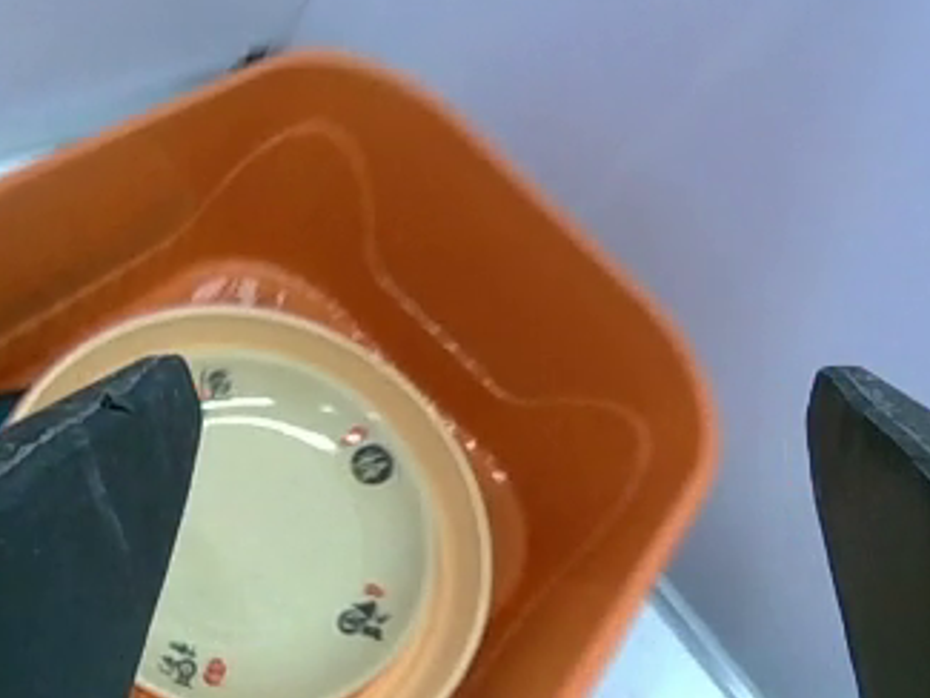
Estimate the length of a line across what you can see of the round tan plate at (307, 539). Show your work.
True size ≈ 17.4 cm
Opposite edges: (182, 311), (346, 695)
Size in the image = sqrt((346 - 182)^2 + (695 - 311)^2) = 418 px
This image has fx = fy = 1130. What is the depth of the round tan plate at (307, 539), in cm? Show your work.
Distance from the camera = focal length * true size / size in the image = 1130 * 17.4 / 418 = 47.0 cm
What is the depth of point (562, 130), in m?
0.673
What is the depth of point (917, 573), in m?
0.108
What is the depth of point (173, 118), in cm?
46.4
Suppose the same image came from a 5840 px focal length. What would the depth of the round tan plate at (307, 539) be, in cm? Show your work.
Distance from the camera = focal length * true size / size in the image = 5840 * 17.4 / 418 = 243.1 cm
